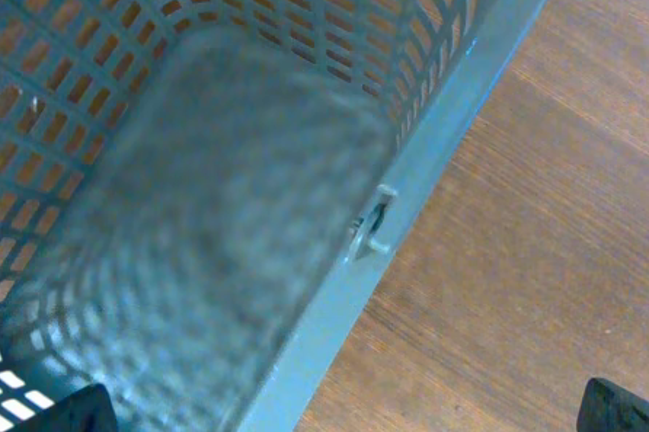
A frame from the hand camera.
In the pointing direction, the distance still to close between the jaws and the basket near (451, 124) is 8.9 cm.
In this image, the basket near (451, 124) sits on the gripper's right.
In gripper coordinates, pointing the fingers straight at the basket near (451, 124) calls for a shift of 3.4 cm right and 3.8 cm up.
